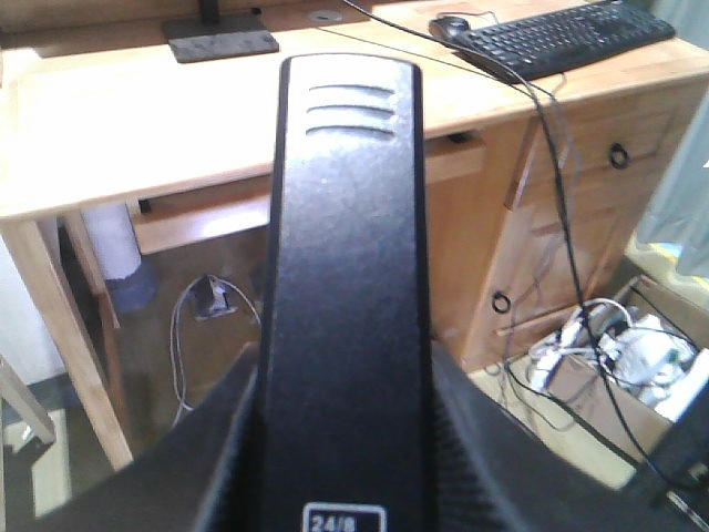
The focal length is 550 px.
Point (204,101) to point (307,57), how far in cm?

70.7 centimeters.

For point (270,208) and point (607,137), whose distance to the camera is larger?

Point (607,137).

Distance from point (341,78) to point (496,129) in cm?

88.5 centimeters.

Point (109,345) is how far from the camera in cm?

125.1 centimeters.

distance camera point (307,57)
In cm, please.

11.9 centimeters.

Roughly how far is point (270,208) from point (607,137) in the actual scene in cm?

100.5 centimeters.

